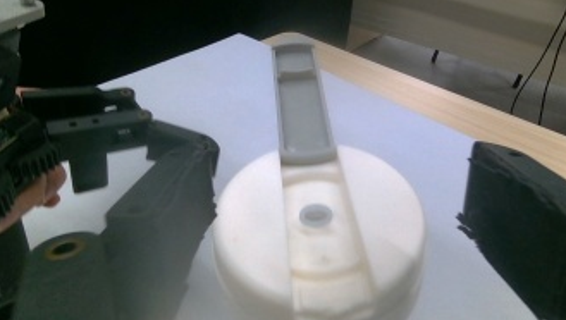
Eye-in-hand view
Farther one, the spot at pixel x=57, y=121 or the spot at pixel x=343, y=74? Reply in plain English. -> Of the spot at pixel x=57, y=121 and the spot at pixel x=343, y=74, the camera is farther from the spot at pixel x=343, y=74.
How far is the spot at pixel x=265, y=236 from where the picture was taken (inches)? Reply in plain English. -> The spot at pixel x=265, y=236 appears at a camera distance of 5.1 inches.
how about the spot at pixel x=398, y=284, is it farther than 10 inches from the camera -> Nope.
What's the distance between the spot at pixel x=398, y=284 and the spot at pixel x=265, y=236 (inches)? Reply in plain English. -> A straight line from the spot at pixel x=398, y=284 to the spot at pixel x=265, y=236 would be 1.8 inches long.
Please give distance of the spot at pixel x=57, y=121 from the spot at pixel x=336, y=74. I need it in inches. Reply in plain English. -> The 3D distance between the spot at pixel x=57, y=121 and the spot at pixel x=336, y=74 comes to 14.6 inches.
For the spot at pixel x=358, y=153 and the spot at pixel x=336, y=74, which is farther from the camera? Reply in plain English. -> Of the pair the spot at pixel x=358, y=153 and the spot at pixel x=336, y=74, the one farther out is the spot at pixel x=336, y=74.
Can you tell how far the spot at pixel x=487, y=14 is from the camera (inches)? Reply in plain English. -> Measured from the camera, the spot at pixel x=487, y=14 is 48.7 inches away.
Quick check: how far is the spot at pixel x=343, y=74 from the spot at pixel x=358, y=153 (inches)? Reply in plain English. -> Measured in 3D, the distance from the spot at pixel x=343, y=74 to the spot at pixel x=358, y=153 is 14.0 inches.
